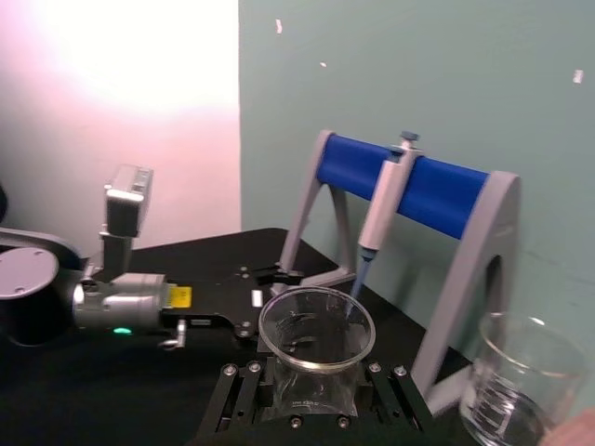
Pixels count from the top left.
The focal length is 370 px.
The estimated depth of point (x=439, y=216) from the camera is 38.0 cm.
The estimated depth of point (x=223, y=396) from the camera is 13.7 cm.
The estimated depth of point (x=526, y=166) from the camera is 39.7 cm.
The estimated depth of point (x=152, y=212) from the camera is 102.2 cm.
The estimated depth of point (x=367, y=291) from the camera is 64.6 cm.
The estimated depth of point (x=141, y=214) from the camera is 26.9 cm.
